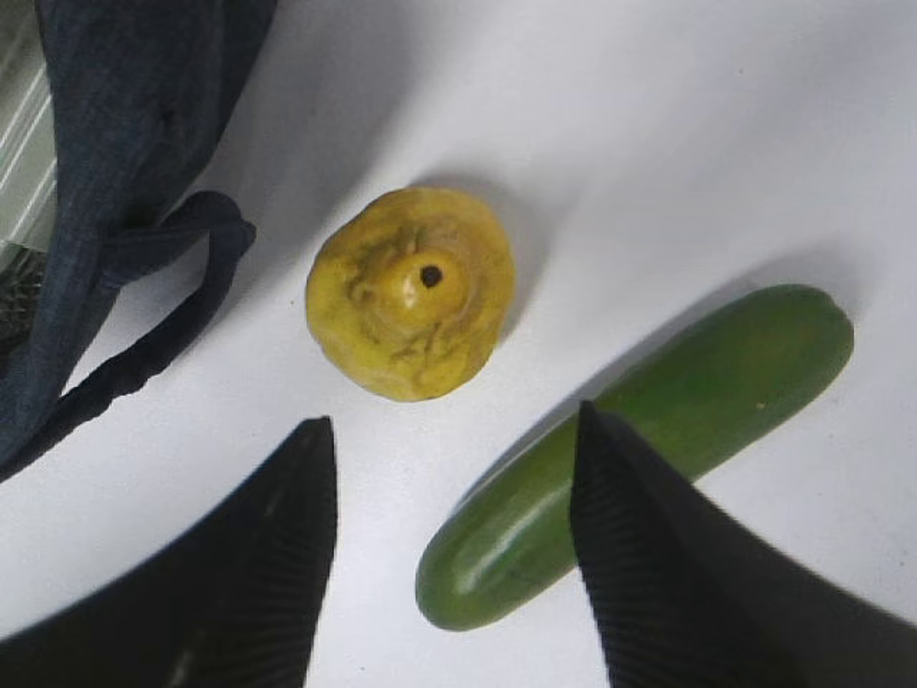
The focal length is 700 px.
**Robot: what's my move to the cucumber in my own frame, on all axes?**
Reaching the cucumber means the fingers travel 2.1 centimeters to the right, 10.4 centimeters down and 8.8 centimeters forward.

